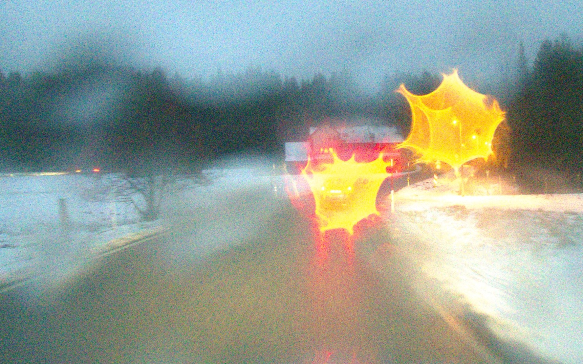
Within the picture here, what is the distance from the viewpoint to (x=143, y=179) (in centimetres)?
3691

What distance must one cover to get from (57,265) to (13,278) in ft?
4.63

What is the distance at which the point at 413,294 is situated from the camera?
776 centimetres

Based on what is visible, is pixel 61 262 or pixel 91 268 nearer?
pixel 91 268

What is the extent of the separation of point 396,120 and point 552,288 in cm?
1610

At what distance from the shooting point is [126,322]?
19.8 feet

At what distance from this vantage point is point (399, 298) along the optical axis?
24.1ft

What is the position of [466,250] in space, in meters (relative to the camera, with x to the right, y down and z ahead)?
(4.19, 1.56, 13.02)

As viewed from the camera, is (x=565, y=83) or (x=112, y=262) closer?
(x=112, y=262)

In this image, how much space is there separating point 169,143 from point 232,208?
12440mm

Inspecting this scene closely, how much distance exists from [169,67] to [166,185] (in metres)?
7.55

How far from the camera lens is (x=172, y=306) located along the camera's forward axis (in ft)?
22.5

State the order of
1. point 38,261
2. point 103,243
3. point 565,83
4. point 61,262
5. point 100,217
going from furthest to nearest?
point 565,83, point 100,217, point 103,243, point 38,261, point 61,262

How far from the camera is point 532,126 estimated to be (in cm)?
7907

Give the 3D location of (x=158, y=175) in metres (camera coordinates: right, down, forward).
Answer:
(-8.92, -0.40, 36.80)

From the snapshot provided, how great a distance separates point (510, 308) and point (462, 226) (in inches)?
418

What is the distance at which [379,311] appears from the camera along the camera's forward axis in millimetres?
6692

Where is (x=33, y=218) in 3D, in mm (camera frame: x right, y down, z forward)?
(-20672, 2791, 44190)

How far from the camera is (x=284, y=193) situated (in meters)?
36.8

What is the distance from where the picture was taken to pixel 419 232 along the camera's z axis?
54.1 ft

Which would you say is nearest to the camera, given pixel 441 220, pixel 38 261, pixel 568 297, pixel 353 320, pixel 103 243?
pixel 353 320

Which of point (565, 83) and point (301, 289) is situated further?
point (565, 83)

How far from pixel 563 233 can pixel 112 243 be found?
34.8ft
